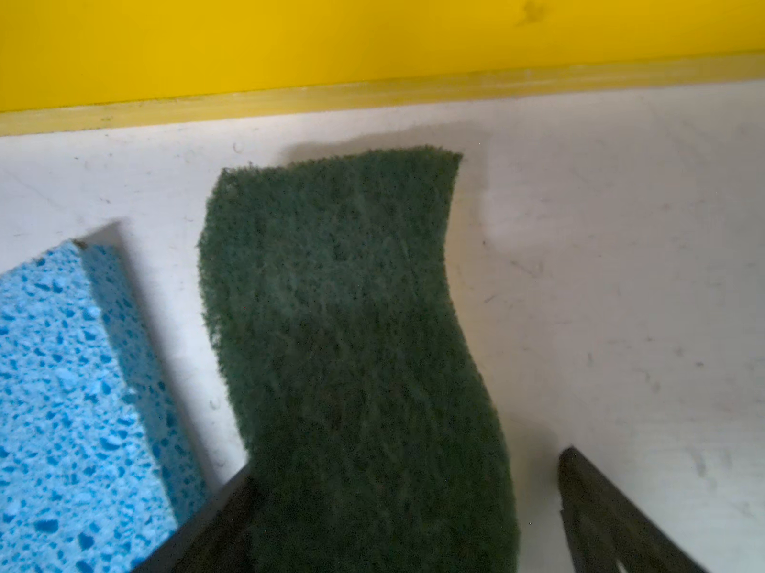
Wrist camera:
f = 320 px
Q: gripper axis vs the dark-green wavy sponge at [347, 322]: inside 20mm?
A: no
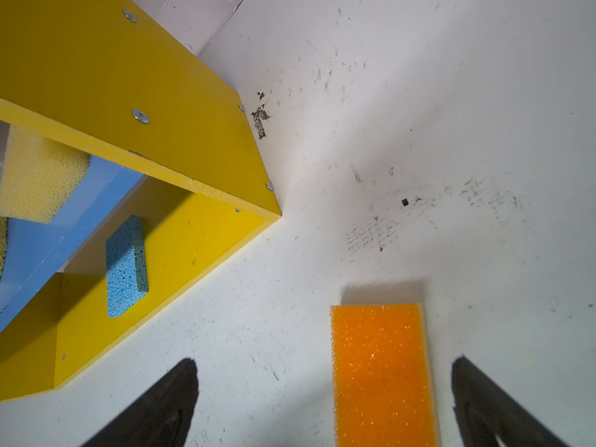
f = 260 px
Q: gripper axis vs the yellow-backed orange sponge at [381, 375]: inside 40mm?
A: no
